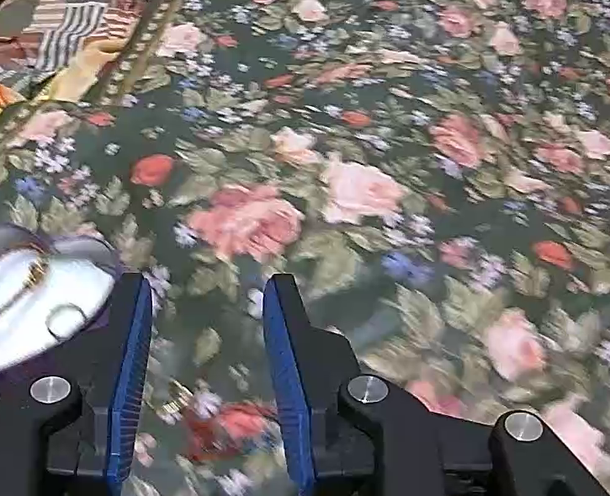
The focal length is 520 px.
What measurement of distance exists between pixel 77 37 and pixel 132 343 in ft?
3.155

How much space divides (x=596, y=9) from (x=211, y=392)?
2.274 feet

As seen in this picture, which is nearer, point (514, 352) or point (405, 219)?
point (514, 352)

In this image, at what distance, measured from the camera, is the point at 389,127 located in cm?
40.5

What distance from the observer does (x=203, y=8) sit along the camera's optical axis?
0.563 meters

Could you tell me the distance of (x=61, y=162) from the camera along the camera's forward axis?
34.5 cm

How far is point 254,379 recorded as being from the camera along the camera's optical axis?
0.847 feet

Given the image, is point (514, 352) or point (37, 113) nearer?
point (514, 352)

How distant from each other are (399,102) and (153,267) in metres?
0.253

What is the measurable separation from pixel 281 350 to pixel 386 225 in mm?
206

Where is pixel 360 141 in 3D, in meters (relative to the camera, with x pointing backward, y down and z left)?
(-0.350, -0.072, -0.039)

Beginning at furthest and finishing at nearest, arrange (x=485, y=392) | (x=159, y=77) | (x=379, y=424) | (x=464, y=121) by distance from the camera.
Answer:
1. (x=159, y=77)
2. (x=464, y=121)
3. (x=485, y=392)
4. (x=379, y=424)

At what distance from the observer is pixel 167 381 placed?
258mm

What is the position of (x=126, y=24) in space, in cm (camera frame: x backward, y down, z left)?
(-92.5, -44.3, 34.9)

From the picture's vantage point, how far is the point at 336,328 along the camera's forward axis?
26.2 cm

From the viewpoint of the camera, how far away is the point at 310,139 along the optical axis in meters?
0.343

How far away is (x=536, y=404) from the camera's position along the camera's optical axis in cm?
22.9

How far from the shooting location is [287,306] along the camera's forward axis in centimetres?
11.0

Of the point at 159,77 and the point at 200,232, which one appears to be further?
the point at 159,77

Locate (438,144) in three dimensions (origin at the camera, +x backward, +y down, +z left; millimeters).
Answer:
(-405, -79, -110)

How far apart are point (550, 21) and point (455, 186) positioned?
1.368 feet

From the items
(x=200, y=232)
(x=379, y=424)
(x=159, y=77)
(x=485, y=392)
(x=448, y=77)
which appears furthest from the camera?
(x=159, y=77)

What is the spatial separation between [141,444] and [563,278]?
0.237 meters
